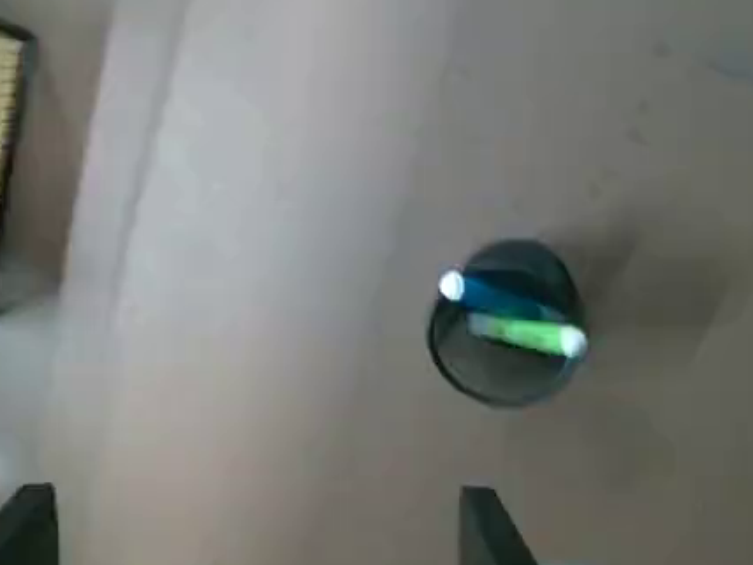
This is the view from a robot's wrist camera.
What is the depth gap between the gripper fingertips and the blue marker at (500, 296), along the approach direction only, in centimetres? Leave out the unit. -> 24.9
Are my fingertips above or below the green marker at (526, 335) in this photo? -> below
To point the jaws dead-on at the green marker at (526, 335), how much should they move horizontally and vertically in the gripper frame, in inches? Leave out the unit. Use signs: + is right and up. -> 5.6, -0.9
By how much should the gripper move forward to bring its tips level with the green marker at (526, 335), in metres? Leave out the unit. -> 0.251
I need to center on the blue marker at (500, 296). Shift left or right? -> right
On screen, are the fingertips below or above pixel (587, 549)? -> above
